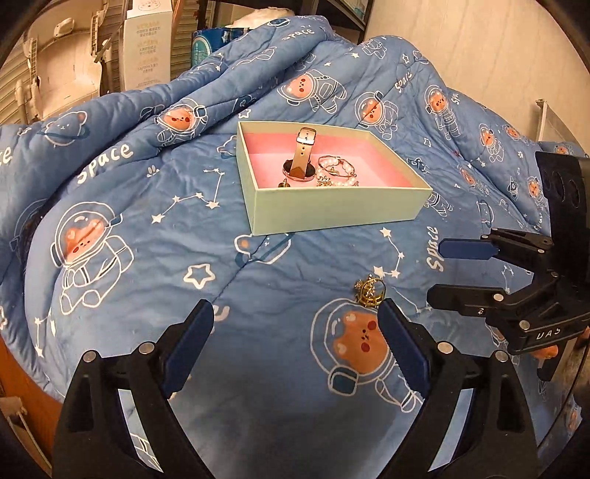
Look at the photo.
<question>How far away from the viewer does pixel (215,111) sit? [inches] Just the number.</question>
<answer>10.6</answer>
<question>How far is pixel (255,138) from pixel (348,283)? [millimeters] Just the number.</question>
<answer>211</answer>
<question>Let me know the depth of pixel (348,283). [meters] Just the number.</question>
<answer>0.173</answer>
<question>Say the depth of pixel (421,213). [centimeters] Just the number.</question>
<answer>26.4</answer>
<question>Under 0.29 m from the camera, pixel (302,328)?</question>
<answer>yes</answer>
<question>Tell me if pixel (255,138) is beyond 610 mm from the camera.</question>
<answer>no</answer>
